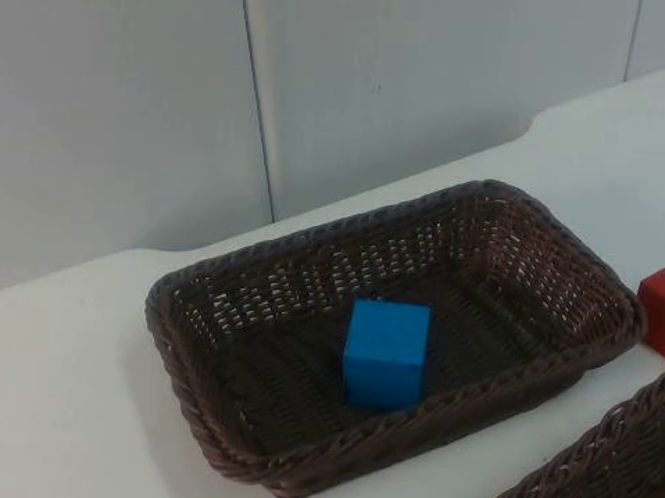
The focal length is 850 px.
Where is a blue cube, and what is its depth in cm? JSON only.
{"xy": [388, 355], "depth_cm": 52.0}
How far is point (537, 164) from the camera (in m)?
0.780
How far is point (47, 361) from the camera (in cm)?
61.6
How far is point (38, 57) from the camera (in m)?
0.573
